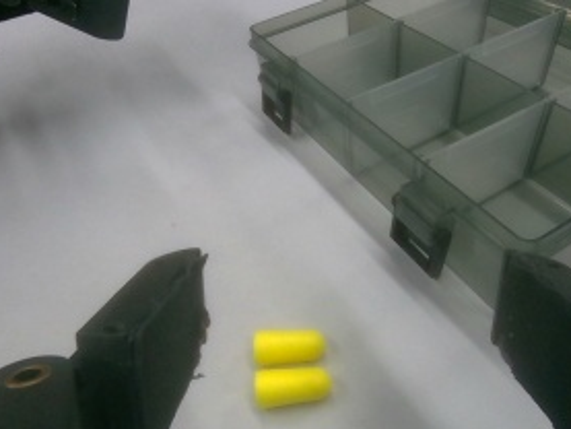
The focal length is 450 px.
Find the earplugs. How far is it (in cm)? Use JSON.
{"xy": [287, 370], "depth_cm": 14.9}
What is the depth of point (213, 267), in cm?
19.3
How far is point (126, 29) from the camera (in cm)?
36.1
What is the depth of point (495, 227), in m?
0.14
